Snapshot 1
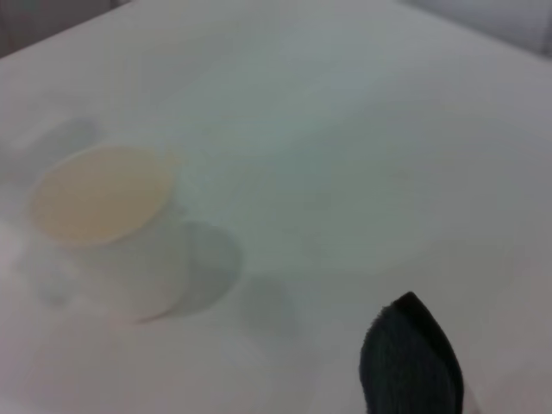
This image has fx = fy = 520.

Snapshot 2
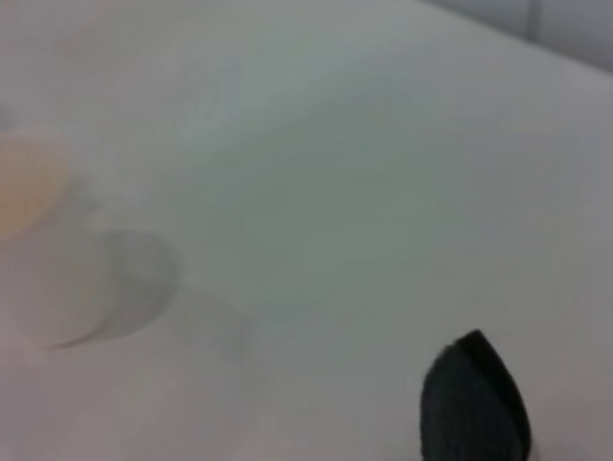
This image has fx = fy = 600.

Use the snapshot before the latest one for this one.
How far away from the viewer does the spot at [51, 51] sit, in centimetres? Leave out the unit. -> 54.9
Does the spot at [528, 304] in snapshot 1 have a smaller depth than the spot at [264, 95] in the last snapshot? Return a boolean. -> true
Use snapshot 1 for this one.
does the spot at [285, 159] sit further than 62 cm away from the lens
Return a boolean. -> false
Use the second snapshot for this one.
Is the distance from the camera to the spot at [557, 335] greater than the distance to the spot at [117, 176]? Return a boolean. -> false
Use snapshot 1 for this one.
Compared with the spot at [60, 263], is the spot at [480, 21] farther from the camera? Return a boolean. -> true
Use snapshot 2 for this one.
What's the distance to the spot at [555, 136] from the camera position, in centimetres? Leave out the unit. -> 35.4
